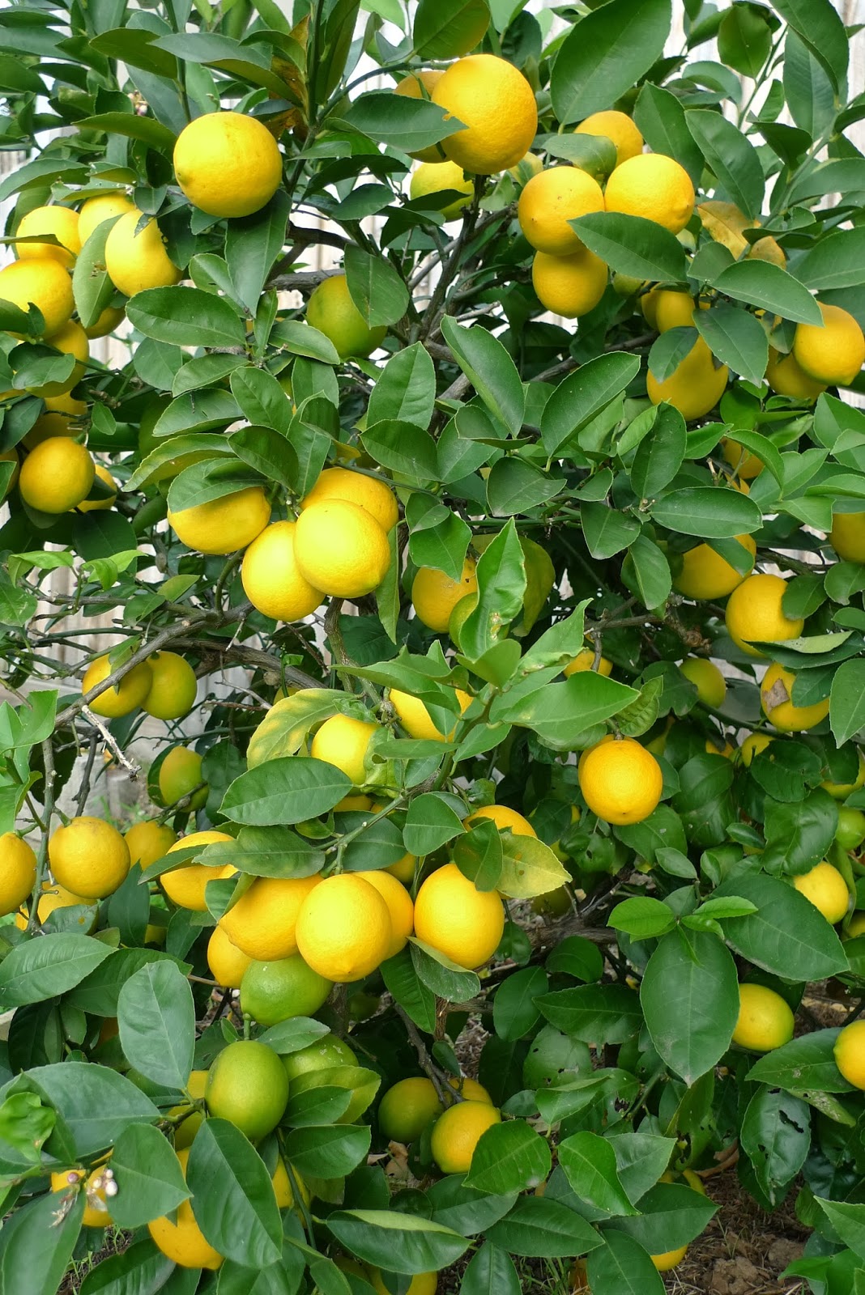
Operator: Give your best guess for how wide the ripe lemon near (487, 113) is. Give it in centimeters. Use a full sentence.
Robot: The true width of the ripe lemon near (487, 113) is 7.0cm.
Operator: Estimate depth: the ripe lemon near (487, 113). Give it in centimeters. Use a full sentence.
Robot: Measured from the camera, the ripe lemon near (487, 113) is 84.2cm away.
